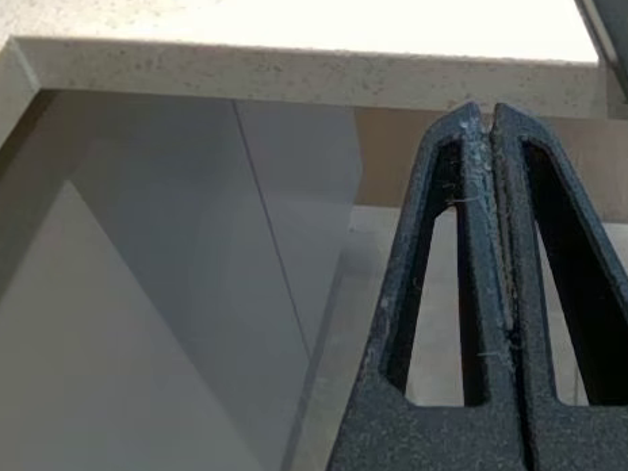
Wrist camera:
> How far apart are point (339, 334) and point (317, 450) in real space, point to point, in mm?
186mm
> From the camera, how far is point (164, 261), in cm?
71.1cm
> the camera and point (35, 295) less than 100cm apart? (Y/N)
Y
